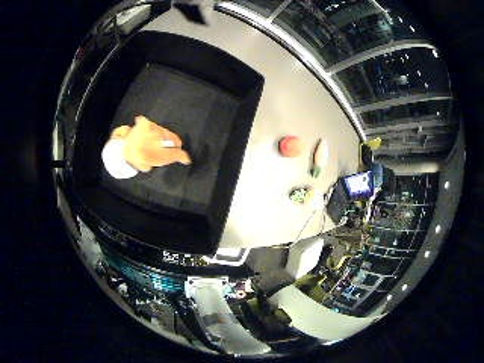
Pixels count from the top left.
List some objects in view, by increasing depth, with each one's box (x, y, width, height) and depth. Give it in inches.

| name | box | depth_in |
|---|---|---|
| red apple | [278, 136, 24, 21] | 14.8 |
| green and white object | [310, 139, 20, 39] | 19.1 |

